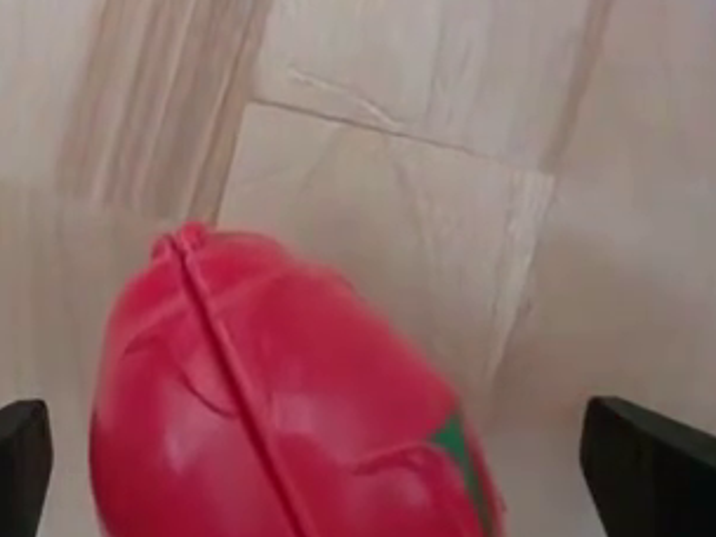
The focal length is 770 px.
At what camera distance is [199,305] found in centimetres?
8.0

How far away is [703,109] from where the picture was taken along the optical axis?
11.7cm

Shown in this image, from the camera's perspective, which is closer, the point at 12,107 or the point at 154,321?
the point at 154,321

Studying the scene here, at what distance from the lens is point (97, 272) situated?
116mm

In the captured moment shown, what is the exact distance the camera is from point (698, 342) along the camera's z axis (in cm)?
12.0

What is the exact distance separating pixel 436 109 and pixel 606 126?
24mm

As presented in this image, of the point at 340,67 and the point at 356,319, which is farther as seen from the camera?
the point at 340,67

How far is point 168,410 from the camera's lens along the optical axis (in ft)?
0.251

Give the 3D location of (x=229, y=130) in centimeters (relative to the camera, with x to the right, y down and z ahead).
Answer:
(-2.0, -2.1, 11.5)

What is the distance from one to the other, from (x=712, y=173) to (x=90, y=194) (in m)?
0.092

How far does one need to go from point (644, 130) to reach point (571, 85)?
12 millimetres

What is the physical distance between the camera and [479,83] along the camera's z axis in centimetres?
11.6

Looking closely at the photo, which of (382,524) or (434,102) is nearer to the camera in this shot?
(382,524)

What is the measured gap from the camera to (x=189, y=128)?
115mm

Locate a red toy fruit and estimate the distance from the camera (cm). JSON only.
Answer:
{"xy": [297, 488], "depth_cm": 7.4}

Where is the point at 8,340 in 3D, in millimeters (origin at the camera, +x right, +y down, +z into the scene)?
(-57, 12, 116)

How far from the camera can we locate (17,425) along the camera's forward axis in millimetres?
88

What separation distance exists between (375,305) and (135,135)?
0.148 ft
